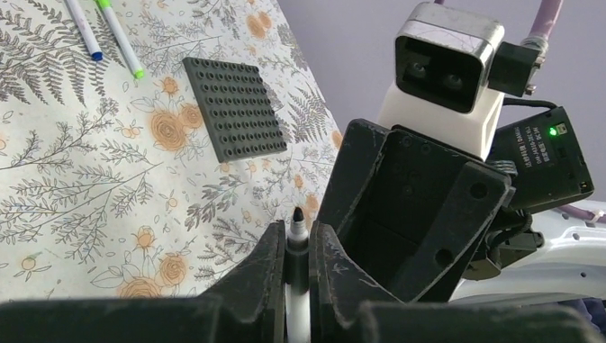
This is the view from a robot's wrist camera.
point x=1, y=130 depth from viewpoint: 28 cm
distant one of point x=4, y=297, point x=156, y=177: point x=156, y=177
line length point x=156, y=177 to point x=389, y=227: 25 cm
